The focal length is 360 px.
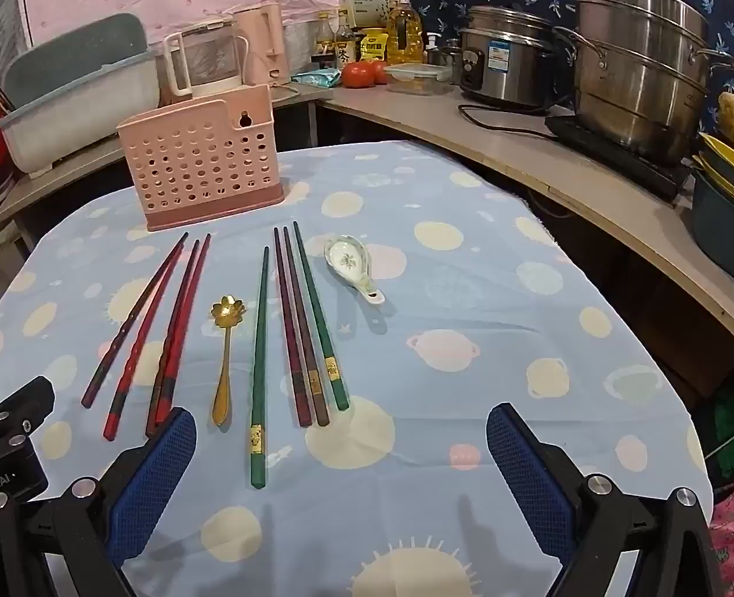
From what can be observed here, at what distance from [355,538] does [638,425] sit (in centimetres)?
21.4

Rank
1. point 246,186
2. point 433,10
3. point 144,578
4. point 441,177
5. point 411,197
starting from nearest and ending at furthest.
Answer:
point 144,578
point 246,186
point 411,197
point 441,177
point 433,10

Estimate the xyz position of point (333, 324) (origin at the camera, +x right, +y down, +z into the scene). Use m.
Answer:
(-0.026, 0.020, 0.275)

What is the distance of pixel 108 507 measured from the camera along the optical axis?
0.053 meters

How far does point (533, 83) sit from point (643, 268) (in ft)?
1.654

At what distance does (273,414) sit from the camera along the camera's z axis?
21.5 cm

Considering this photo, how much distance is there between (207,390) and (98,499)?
0.600ft

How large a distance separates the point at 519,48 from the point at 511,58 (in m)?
0.034

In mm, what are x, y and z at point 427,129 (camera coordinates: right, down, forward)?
(107, -292, 570)

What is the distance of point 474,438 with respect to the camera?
203mm

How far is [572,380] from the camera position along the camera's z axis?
0.233 meters

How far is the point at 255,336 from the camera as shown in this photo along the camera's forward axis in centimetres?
26.6

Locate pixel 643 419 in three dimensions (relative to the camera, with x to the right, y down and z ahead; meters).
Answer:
(0.212, 0.088, 0.202)

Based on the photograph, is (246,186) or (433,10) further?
(433,10)

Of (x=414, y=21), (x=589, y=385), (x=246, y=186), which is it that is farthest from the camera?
(x=414, y=21)

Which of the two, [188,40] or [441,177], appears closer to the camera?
[441,177]

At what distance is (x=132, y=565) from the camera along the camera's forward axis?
0.129m

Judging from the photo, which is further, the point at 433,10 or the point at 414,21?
the point at 433,10

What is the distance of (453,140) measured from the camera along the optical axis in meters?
0.527

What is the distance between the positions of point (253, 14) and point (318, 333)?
0.889 metres

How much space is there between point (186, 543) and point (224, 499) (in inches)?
1.45

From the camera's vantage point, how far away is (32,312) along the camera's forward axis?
28.4 cm

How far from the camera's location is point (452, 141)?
1.716 feet
